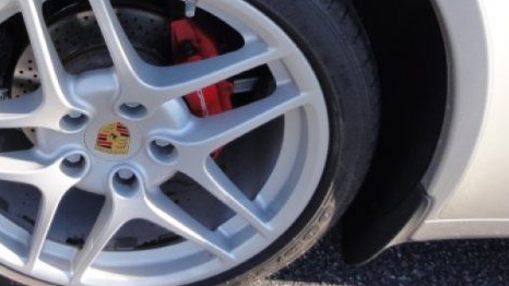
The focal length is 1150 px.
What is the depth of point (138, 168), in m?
1.450
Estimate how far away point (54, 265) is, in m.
1.526
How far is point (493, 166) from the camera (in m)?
1.341
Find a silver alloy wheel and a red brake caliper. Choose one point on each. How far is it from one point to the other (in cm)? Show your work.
Silver alloy wheel: at (121, 110), depth ≈ 139.5 cm
Red brake caliper: at (198, 51), depth ≈ 143.9 cm
Gap in the image plane ≈ 12.1 cm
Depth gap = 143.9 − 139.5 = 4.4 cm
Total distance = √(gap in the image plane² + depth gap²) = √(12.1² + 4.4²) = 12.9 cm
